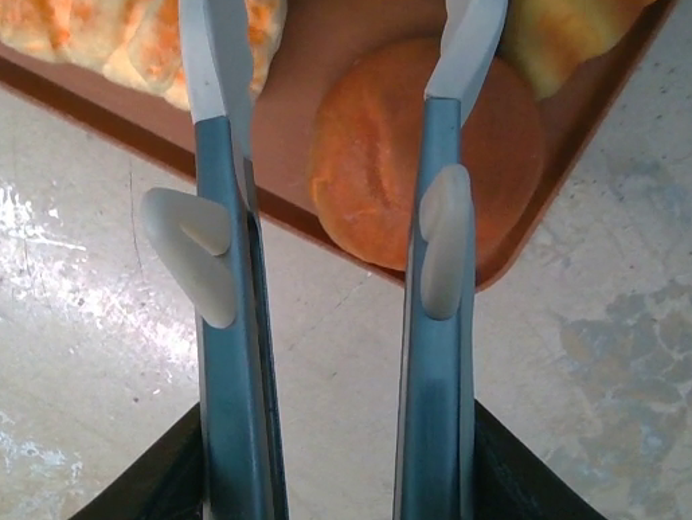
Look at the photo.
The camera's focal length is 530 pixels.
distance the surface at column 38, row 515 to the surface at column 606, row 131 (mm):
337
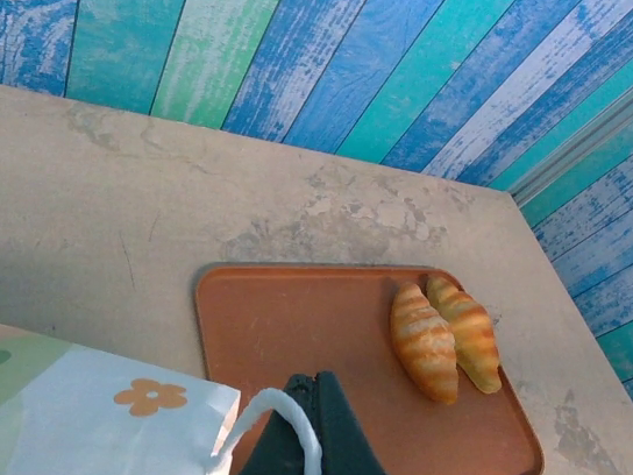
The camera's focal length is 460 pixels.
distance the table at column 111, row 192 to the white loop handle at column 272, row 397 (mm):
423
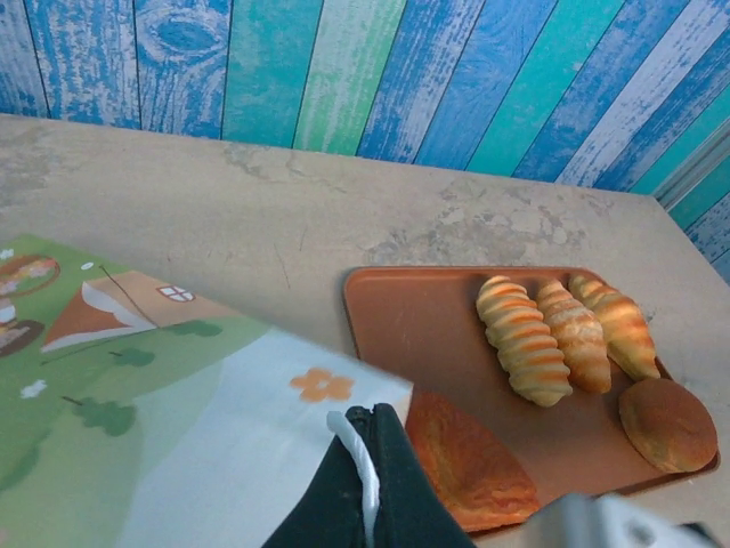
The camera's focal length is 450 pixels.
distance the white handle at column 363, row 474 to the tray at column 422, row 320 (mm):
410
